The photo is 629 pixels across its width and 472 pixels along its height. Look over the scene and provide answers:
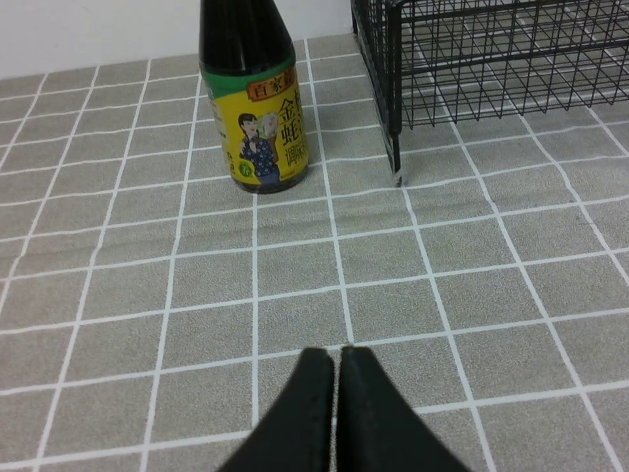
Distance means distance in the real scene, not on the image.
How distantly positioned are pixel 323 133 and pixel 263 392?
22.4cm

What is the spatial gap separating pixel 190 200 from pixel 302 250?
0.096 metres

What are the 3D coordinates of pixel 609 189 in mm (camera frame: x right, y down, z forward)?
(177, -28, 355)

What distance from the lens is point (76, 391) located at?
0.286 metres

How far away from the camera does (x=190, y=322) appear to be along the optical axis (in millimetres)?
312

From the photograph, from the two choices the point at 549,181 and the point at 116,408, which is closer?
the point at 116,408

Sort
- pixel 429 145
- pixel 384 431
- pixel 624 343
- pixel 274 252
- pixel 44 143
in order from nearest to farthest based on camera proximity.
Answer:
pixel 384 431
pixel 624 343
pixel 274 252
pixel 429 145
pixel 44 143

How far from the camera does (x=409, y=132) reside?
426 mm

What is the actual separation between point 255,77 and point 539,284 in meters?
0.186

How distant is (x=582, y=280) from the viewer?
304 mm

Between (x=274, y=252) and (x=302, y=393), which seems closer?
(x=302, y=393)

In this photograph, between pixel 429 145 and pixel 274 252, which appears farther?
pixel 429 145

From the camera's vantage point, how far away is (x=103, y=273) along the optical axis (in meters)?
0.348

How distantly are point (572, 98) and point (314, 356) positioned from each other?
0.399 m

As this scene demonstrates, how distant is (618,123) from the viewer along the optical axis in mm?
406

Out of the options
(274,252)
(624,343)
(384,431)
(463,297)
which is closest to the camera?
(384,431)

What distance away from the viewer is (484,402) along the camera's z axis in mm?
257

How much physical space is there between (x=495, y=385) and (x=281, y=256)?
139 mm

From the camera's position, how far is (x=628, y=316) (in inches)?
11.16

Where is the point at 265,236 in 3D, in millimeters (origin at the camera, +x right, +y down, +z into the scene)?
(-29, 0, 358)

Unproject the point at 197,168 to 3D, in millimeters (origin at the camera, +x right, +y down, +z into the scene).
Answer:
(-83, -48, 422)

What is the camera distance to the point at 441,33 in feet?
1.757

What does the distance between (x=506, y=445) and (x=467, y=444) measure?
0.016 meters
